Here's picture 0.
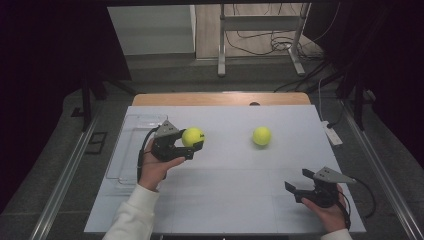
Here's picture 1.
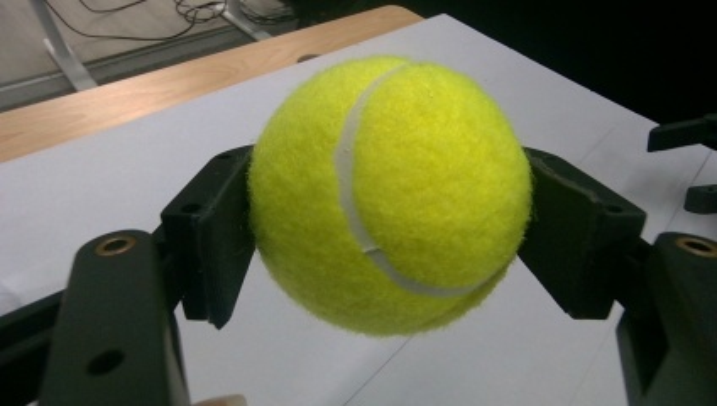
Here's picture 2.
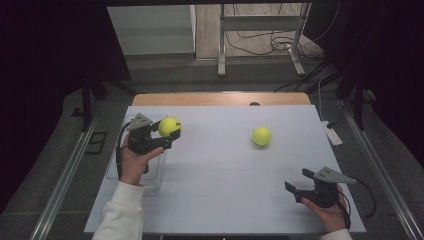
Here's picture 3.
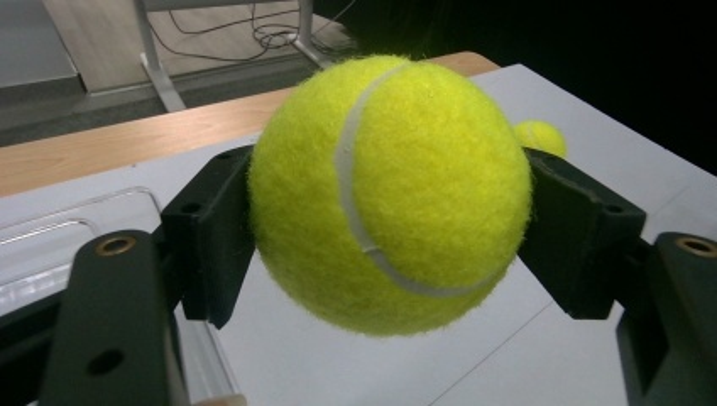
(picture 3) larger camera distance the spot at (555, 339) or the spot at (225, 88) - The spot at (225, 88)
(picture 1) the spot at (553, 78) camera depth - 49 cm
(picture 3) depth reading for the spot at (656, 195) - 42 cm
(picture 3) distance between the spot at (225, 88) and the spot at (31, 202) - 154 cm
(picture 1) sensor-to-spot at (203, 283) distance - 8 cm
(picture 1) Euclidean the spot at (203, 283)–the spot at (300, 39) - 50 cm
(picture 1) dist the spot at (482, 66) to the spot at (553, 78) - 10 cm
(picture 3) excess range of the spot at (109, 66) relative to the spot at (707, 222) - 124 cm
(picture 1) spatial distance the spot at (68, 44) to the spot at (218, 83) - 169 cm
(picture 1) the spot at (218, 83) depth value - 42 cm
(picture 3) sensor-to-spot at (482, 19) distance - 131 cm
